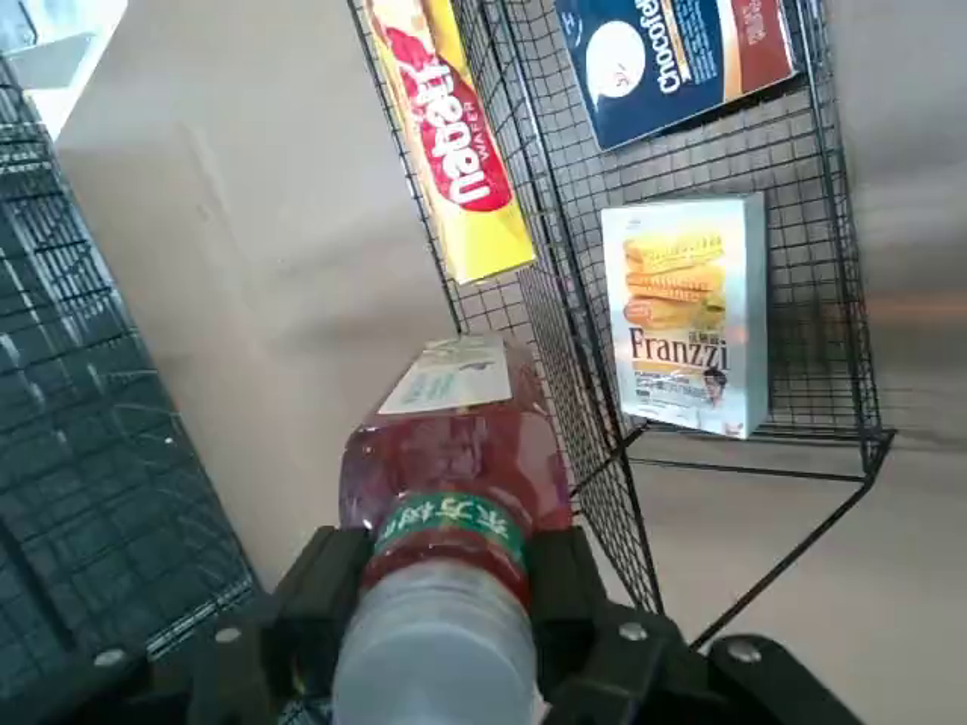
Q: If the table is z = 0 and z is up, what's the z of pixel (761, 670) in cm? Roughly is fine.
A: 33 centimetres
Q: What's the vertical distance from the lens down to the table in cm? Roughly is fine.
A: 40 centimetres
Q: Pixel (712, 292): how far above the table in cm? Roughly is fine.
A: 5 centimetres
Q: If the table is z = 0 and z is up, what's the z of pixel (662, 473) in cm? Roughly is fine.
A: 0 centimetres
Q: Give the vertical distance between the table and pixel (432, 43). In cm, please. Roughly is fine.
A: 22 centimetres
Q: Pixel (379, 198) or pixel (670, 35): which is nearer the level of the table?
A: pixel (379, 198)
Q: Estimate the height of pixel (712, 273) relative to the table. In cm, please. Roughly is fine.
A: 5 centimetres
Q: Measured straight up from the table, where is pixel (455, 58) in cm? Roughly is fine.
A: 21 centimetres
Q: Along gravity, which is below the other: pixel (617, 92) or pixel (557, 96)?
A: pixel (557, 96)
